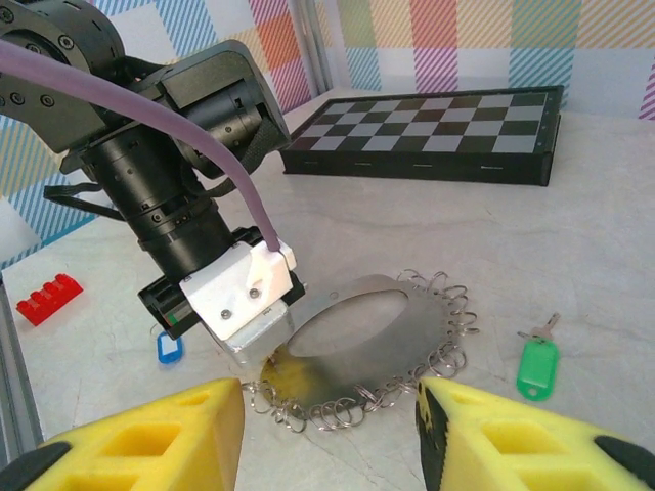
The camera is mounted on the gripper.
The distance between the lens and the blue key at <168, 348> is 37.8 centimetres.
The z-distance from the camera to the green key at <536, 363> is 27.9 centimetres.
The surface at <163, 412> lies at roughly 7.3 centimetres from the camera.
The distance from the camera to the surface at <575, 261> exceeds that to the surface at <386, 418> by 6.6 centimetres.
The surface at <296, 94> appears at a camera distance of 89.8 centimetres.
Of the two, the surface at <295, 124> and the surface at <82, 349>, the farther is the surface at <295, 124>.
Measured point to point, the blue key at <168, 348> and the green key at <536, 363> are 31.2 centimetres apart.
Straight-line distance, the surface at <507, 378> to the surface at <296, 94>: 77.8 centimetres.
